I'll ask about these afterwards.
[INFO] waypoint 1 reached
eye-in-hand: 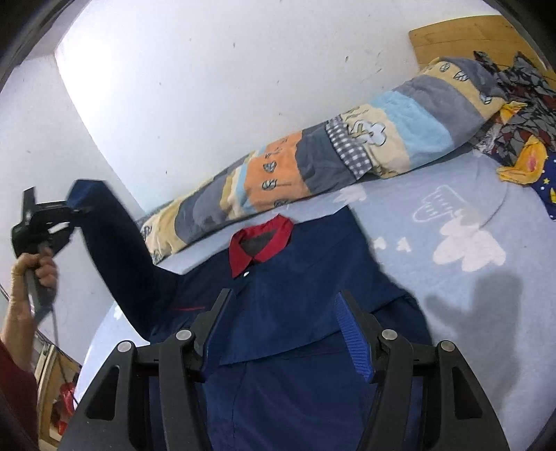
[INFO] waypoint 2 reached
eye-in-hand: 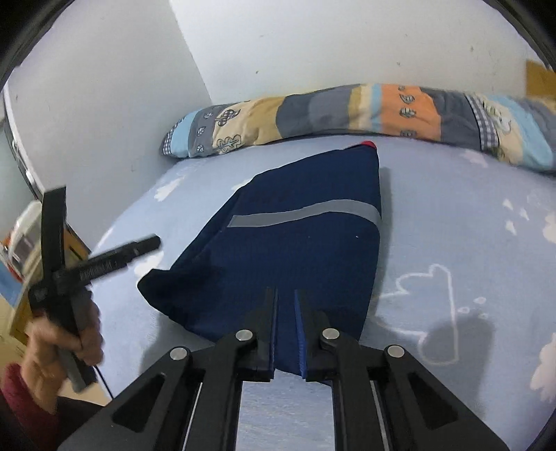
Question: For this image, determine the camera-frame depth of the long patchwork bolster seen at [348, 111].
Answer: 48.4 cm

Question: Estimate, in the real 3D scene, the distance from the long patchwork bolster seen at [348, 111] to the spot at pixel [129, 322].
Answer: 68.7 cm

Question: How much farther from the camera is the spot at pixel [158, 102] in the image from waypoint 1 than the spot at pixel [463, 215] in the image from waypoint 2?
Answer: 56.8 cm

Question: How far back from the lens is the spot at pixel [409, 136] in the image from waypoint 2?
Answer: 45.6 cm

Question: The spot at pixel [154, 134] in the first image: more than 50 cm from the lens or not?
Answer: Yes

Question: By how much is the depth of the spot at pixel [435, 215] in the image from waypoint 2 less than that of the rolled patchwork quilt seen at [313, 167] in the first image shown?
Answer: 23.8 cm

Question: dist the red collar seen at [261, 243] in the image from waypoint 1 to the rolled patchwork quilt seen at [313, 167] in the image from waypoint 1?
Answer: 22.6 cm

